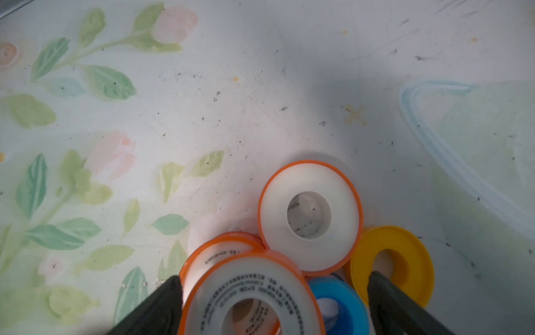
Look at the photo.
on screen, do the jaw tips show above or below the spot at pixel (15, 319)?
above

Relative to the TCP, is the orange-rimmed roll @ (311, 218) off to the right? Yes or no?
yes

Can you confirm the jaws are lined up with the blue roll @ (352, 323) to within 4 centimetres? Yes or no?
no

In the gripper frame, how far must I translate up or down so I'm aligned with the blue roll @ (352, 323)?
down: 4.7 centimetres

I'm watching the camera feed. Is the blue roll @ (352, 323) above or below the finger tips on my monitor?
below

